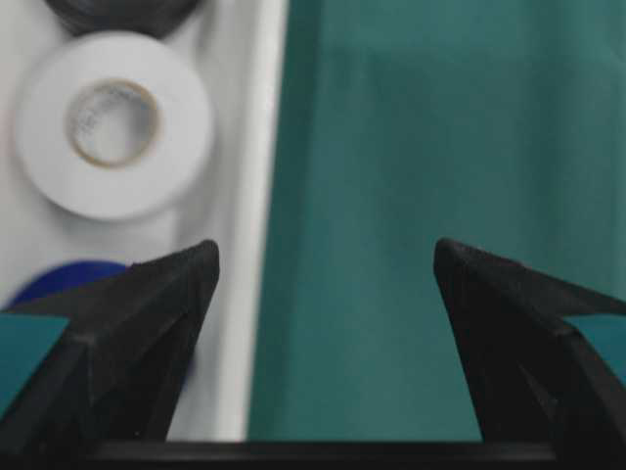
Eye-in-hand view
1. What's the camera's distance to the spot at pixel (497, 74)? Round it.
Its depth is about 27 cm.
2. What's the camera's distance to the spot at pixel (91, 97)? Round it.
Its depth is about 25 cm.
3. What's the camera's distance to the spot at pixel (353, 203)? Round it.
Its depth is about 26 cm.
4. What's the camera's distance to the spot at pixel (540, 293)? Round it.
Its depth is about 11 cm.
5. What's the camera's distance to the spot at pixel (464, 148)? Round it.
Its depth is about 26 cm.
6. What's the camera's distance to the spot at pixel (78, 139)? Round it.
Its depth is about 24 cm.
